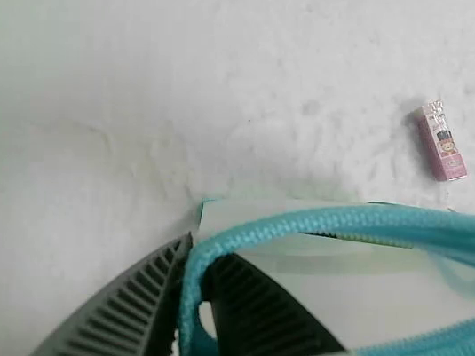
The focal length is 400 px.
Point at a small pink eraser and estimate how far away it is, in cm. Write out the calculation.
Location: (441, 140)
Endpoints: (425, 105), (452, 179)
Size in pixels = sqrt((452 - 425)**2 + (179 - 105)**2) = 79 px
Actual size ~ 5.8 cm
Depth = focal length * actual size / size in pixels = 400 * 5.8 / 79 = 29.4 cm
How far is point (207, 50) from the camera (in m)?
0.31
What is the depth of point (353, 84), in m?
0.30
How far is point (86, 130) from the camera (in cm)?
29.7
